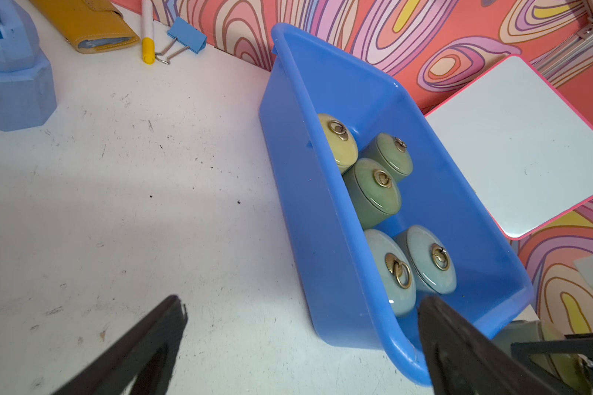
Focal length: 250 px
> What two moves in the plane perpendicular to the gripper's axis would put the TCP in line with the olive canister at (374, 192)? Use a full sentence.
The alignment correction needed for the olive canister at (374, 192) in the gripper's frame is 90 mm to the right and 72 mm down.
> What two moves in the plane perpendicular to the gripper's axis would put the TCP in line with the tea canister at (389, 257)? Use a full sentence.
The sideways and vertical offset from the gripper's axis to the tea canister at (389, 257) is 87 mm to the right and 93 mm down.
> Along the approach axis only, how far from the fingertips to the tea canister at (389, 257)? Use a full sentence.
Only counting the approach direction, the tea canister at (389, 257) is forward of the fingertip plane by 118 mm.
